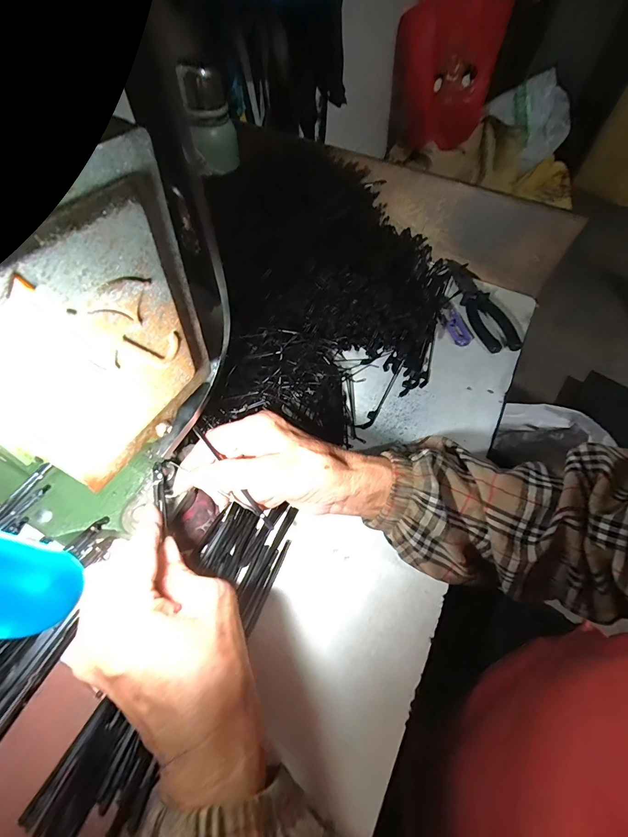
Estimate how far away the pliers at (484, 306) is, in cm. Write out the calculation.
Opposite edges: (446, 262), (515, 351)
Real span across the view ~ 15.3 cm
Apparent span = sqrt((515 - 446)**2 + (351 - 262)**2) = 113 px
Focal length ~ 360 px
Distance = focal length * real span / apparent span = 360 * 15.3 / 113 = 48.7 cm
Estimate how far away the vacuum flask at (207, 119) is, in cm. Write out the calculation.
Opposite edges: (193, 64), (221, 175)
Real span across the view ~ 16.3 cm
Apparent span = sqrt((221 - 193)**2 + (175 - 64)**2) = 114 px
Distance = focal length * real span / apparent span = 360 * 16.3 / 114 = 51.5 cm
